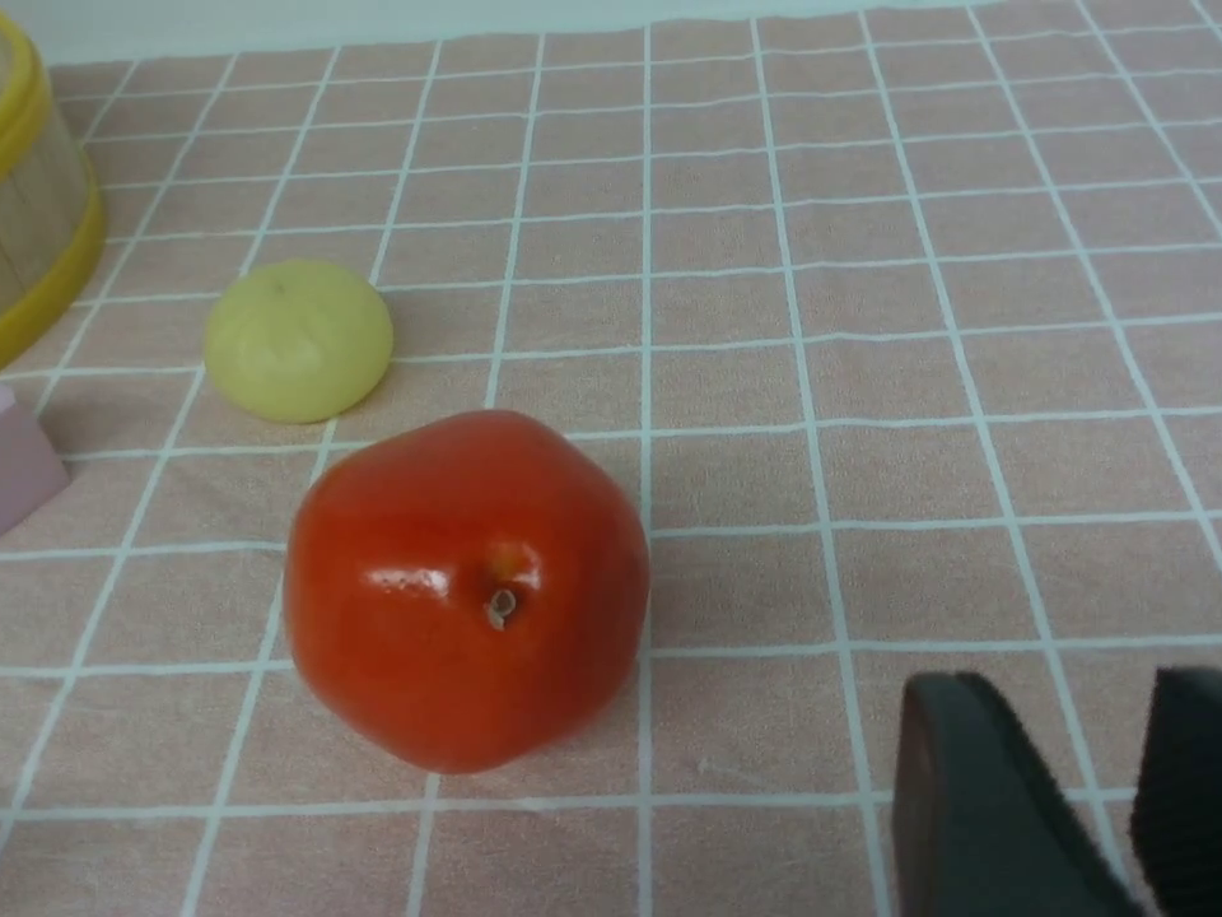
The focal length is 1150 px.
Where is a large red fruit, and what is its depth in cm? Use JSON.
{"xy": [465, 590], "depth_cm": 21.7}
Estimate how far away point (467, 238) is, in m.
0.425
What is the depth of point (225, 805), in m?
0.267
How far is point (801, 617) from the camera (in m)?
0.292
